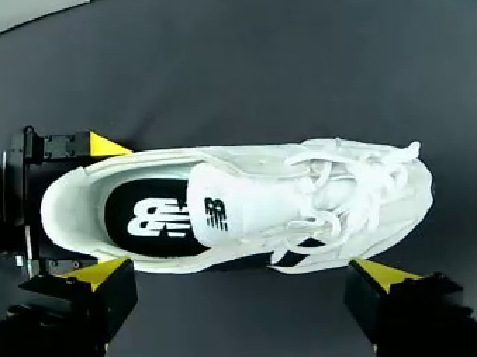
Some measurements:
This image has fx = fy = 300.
**Question:** Would you need to subtract from the shoe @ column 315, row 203's x-coordinate to reach the centre's x?
a: yes
b: no
**Answer:** a

**Question:** Poking the shoe so it drifts away from the dark insole: left or right side, as the camera sees it?
a: left
b: right
**Answer:** a

**Question:** Once the photo is flipped top to bottom, which side of the frame holds the dark insole, left or right?
a: right
b: left
**Answer:** b

